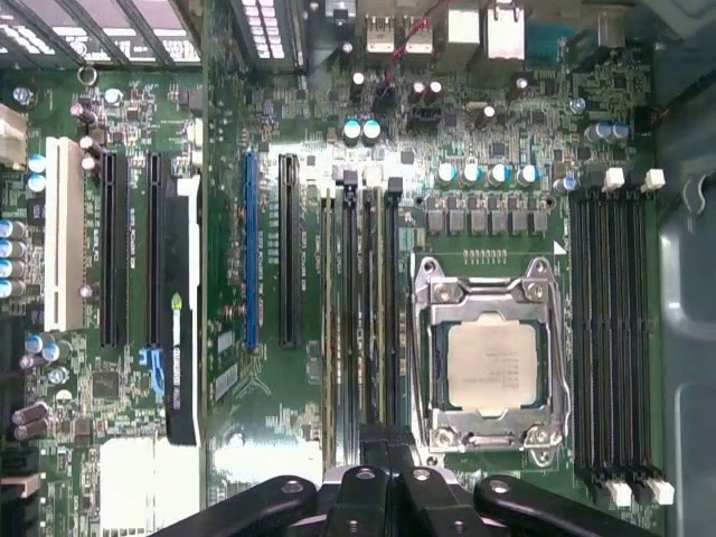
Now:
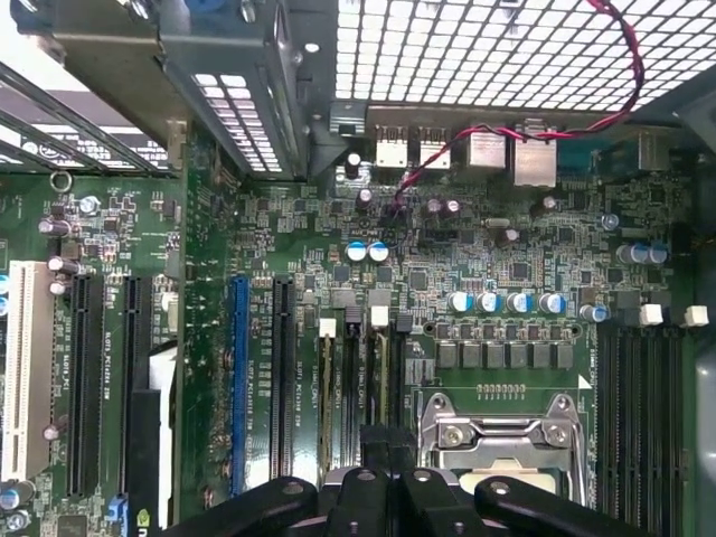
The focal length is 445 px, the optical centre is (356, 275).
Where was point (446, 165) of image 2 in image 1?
[429, 49]
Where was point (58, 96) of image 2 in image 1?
out of view
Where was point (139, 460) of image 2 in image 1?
[173, 254]
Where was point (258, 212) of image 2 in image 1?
[264, 100]
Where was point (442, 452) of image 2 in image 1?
[434, 307]
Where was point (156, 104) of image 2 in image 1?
out of view
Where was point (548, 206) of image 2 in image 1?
[521, 86]
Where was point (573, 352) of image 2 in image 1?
[548, 219]
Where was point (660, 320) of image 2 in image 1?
[622, 181]
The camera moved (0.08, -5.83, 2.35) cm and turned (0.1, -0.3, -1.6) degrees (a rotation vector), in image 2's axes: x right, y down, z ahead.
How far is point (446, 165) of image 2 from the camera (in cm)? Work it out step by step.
Match in image 1: (429, 49)
Lens distortion: small
Without the rotation = (429, 49) rotated by (-0.1, 0.3, 1.6) degrees = (438, 52)
Parallax in y = 52 - 165 = -113 px
Pixels from centre = 52 - 275 = -223 px
Depth = (focal length * move down - pixels from centre * move ahead) / parallax = (445 * (-5.83) - (-223) * 2.35) / (-113) = (-2594.35 - (-524.05)) / (-113) = -2070.3 / (-113) = 18.3 cm
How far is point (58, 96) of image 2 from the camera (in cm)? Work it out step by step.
Match in image 1: out of view, so can't triangulate
Depth by eye ≈ 11.4 cm
